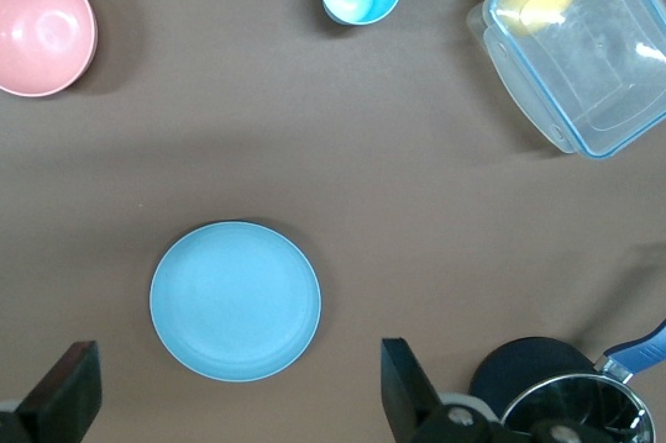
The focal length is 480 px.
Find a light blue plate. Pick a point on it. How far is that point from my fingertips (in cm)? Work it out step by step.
Where the fingertips would meet: at (242, 346), depth ≈ 16.4 cm
Light blue plate: at (236, 290), depth ≈ 58.1 cm
Ahead = object depth − fingertip depth = 58.1 − 16.4 = 41.7 cm
Right of the fingertips ≈ -3.4 cm
Down from the fingertips ≈ 8.4 cm
Straight-line distance = √(ahead² + right² + down²) = √(41.7² + (-3.4)² + 8.4²) = 42.7 cm
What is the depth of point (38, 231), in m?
0.574
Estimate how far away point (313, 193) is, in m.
0.564
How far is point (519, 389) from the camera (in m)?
0.519
